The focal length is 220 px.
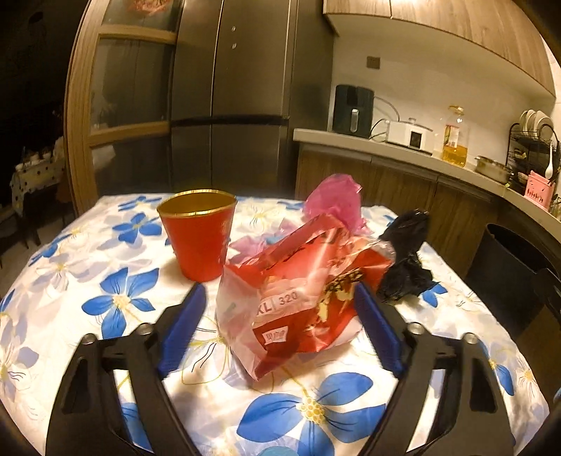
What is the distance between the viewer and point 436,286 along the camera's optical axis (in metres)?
0.243

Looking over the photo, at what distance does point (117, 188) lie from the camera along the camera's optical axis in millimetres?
938

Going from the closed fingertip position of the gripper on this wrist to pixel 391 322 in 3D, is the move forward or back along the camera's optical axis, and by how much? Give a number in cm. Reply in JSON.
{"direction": "back", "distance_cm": 5.8}

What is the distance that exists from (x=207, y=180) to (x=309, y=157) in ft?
1.662

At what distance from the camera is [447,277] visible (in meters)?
0.268

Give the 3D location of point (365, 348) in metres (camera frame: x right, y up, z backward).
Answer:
(0.076, -0.104, -0.158)

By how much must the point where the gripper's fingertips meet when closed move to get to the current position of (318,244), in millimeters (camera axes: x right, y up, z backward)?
(25, 25, -5)

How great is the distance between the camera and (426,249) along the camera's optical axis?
0.350 metres

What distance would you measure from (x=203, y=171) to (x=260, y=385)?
104.6 centimetres

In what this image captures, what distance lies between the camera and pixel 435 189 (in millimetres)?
698

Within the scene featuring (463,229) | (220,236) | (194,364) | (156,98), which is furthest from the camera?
(156,98)

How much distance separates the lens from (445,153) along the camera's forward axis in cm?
87.2

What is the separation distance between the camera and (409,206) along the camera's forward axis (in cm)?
77.6

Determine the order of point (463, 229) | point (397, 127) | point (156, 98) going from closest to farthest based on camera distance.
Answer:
1. point (463, 229)
2. point (397, 127)
3. point (156, 98)

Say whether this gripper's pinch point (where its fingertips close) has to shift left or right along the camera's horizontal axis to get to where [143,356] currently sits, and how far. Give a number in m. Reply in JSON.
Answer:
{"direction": "left", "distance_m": 0.045}

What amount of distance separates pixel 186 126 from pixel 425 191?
1173mm

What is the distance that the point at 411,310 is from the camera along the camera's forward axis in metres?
0.196

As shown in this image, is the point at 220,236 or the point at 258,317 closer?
the point at 258,317

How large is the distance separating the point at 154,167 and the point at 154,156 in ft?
0.226

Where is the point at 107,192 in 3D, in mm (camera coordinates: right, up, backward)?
(-912, 197, -875)

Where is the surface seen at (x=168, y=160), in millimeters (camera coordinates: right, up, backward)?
(-690, 429, -1181)

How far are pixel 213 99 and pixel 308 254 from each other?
3.226 feet

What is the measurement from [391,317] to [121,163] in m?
1.294

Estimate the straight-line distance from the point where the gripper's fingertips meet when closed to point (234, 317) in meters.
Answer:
0.037

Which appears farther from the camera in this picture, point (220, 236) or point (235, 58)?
point (235, 58)

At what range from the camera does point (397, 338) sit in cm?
6.3
